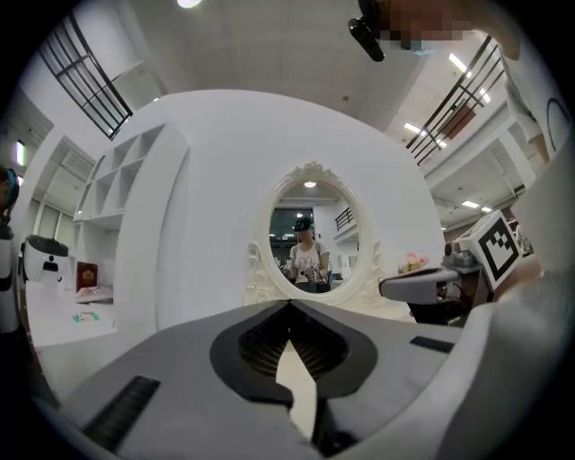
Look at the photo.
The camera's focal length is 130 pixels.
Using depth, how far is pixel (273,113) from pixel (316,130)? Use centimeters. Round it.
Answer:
They're about 42 cm apart.
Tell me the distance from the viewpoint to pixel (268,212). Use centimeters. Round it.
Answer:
Pixel (268,212) sits about 62 cm away.
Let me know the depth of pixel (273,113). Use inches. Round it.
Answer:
The camera is 37 in from pixel (273,113).
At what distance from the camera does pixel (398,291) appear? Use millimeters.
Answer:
139 mm or so.
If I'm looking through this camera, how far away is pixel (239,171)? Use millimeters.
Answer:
I'd say 736 mm.
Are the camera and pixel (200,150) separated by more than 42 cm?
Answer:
yes
